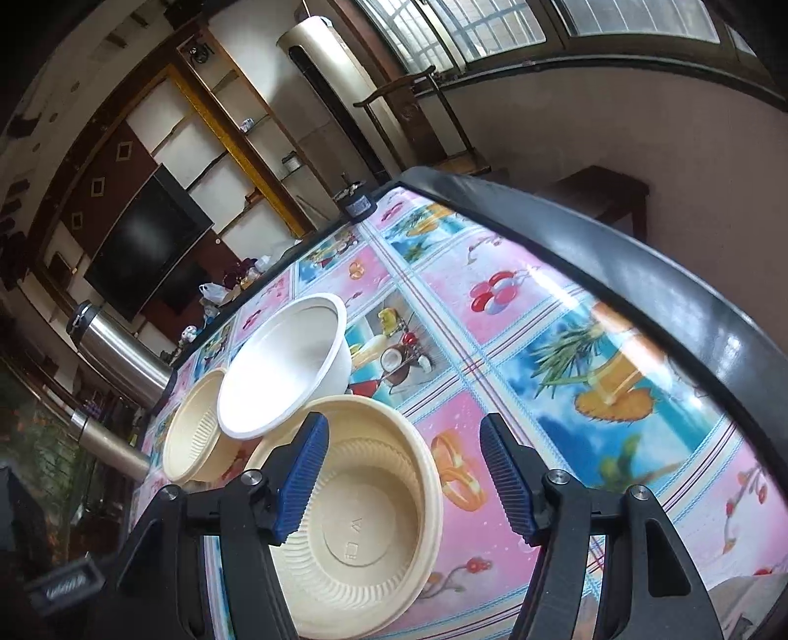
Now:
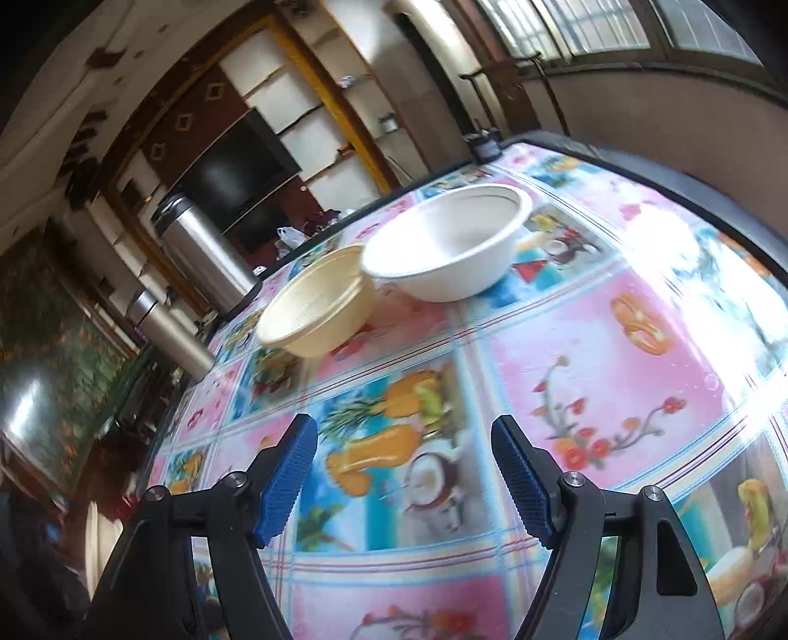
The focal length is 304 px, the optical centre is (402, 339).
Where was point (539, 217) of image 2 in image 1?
[384, 312]
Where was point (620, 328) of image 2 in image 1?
[437, 476]
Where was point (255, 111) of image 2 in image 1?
[163, 167]
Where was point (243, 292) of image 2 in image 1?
[161, 386]
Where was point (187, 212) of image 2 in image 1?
[96, 318]
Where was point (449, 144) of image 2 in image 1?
[354, 173]
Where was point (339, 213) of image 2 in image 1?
[254, 262]
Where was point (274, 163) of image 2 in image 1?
[186, 220]
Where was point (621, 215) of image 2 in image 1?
[469, 303]
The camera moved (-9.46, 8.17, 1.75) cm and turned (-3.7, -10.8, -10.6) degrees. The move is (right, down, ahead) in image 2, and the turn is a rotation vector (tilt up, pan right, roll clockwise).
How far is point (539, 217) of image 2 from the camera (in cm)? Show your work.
In image 1: (384, 312)
Lens distortion: too large to triangulate
Estimated depth ≈ 26.8 cm
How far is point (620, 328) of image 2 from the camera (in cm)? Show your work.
In image 1: (437, 476)
Lens distortion: too large to triangulate
Estimated depth ≈ 14.8 cm
